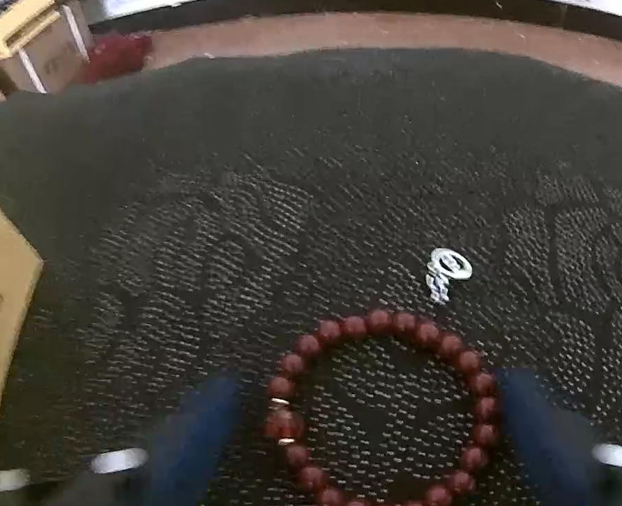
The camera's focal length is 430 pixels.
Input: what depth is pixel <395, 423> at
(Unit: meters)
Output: 0.112
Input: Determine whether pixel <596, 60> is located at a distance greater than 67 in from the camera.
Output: No.
